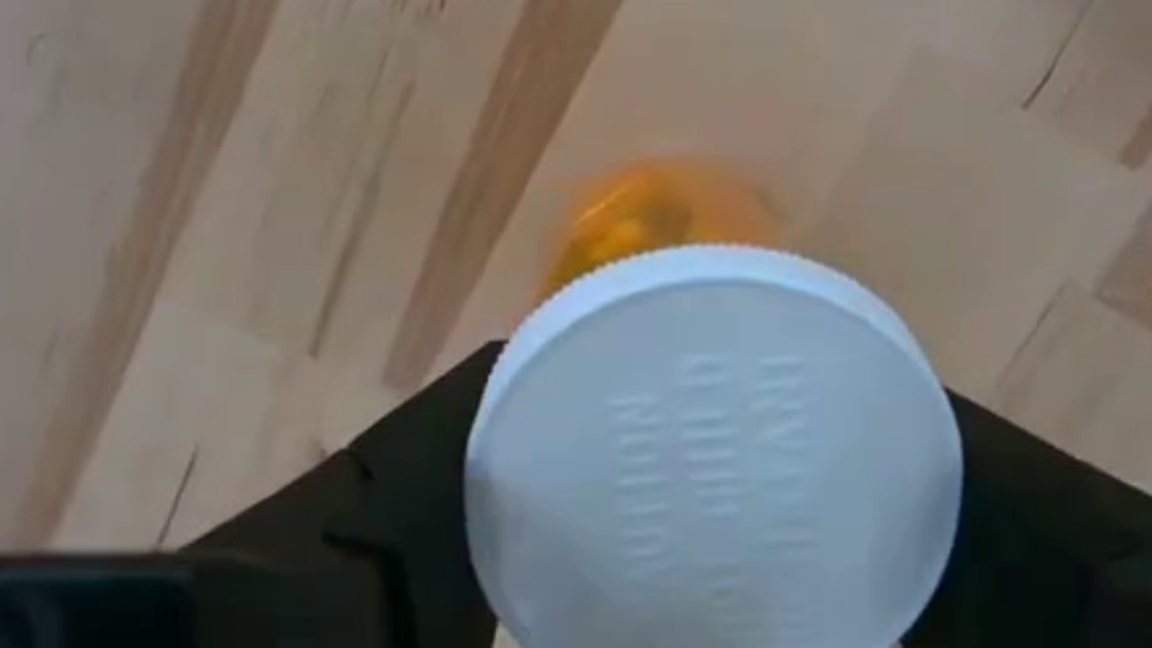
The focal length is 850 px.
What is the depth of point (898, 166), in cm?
13.6
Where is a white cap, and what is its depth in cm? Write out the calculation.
Pixel: (715, 457)
Edge pixels: (468, 477), (961, 477)
Apparent size = 961 - 468 = 493 px
True size ~ 4.4 cm
Depth = focal length * true size / apparent size = 850 * 4.4 / 493 = 7.6 cm
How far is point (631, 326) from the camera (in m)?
0.070
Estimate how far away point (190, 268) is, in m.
0.129
